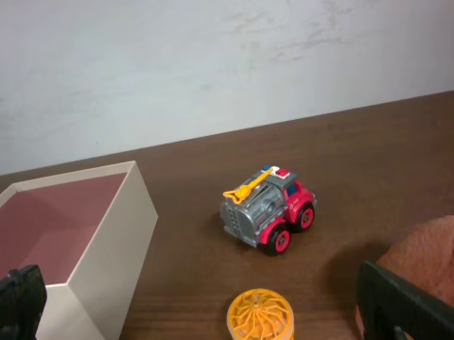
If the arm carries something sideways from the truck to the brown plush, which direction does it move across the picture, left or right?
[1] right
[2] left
[1]
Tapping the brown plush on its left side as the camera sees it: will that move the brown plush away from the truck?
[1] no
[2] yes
[2]
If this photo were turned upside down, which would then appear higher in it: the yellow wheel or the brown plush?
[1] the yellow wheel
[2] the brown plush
[1]
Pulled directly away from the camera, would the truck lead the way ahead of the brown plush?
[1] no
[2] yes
[2]
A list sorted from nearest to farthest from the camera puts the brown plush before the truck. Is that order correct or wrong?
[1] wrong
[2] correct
[2]
